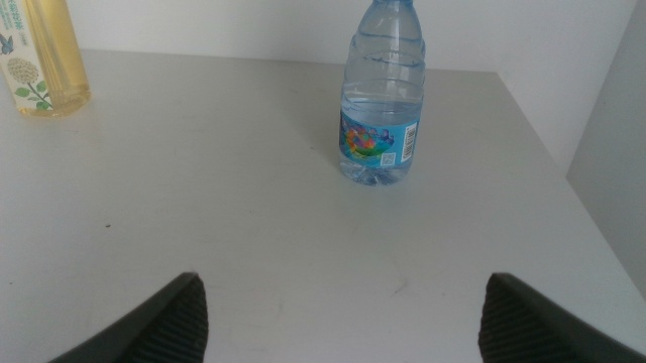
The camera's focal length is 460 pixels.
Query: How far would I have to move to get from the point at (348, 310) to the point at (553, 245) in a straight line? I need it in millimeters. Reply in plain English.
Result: The real-world distance between the point at (348, 310) and the point at (553, 245) is approximately 169 millimeters.
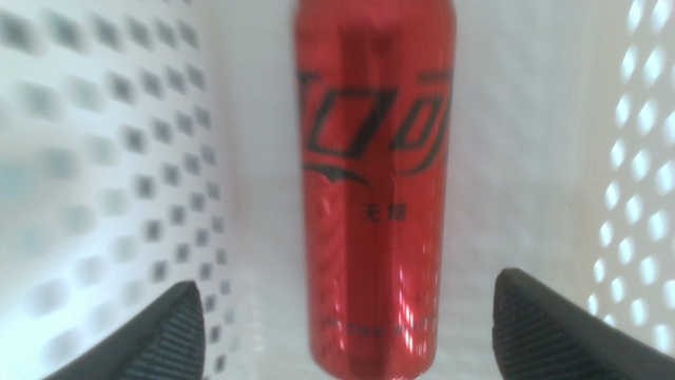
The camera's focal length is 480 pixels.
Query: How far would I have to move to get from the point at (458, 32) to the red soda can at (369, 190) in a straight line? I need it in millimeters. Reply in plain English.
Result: The real-world distance between the point at (458, 32) and the red soda can at (369, 190) is approximately 80 millimeters.
